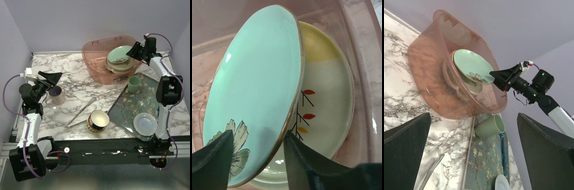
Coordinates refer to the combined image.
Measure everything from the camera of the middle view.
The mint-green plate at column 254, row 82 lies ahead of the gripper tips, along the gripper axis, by 6 cm.
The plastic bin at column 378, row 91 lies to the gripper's right.
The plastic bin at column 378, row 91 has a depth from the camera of 22 cm.
